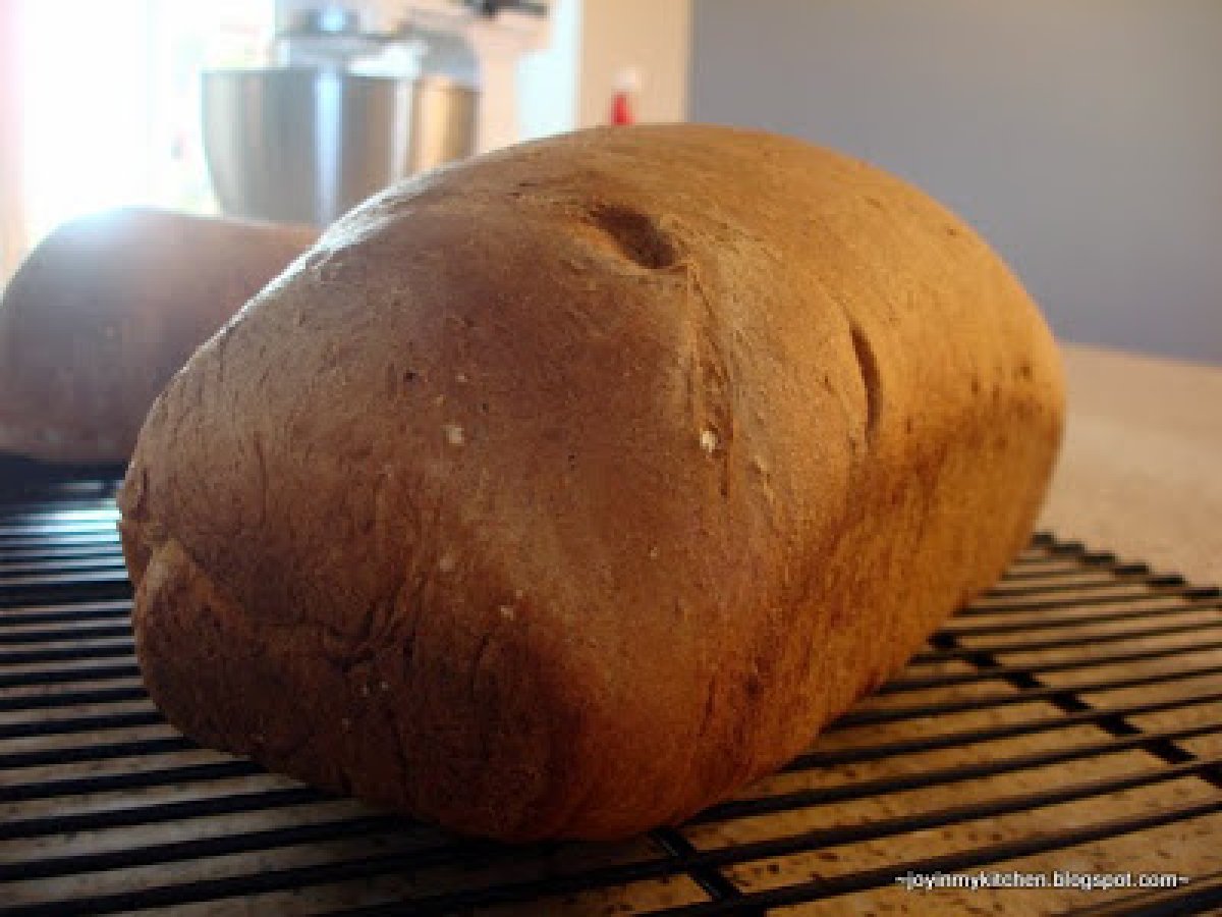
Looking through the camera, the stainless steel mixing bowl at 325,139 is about 137 centimeters away.
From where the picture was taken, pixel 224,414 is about 60 centimeters away.
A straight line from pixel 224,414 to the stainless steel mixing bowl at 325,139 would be 81 centimeters long.
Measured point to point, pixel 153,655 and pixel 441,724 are 12 centimeters apart.
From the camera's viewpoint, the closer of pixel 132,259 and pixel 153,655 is pixel 153,655.
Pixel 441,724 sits 58 centimeters from the camera.
